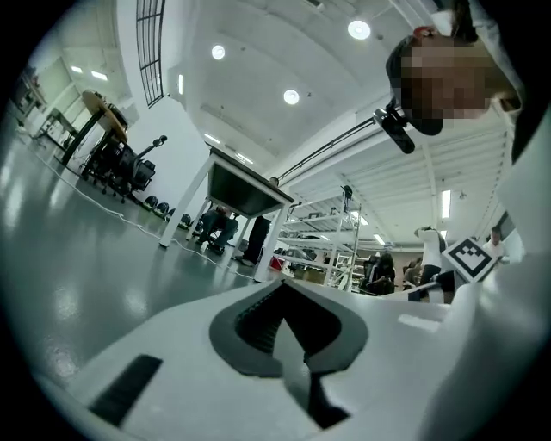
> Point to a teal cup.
I can't see the teal cup here.
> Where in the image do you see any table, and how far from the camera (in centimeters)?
[246, 194], 127 centimetres
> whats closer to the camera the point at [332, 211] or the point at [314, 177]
The point at [332, 211].
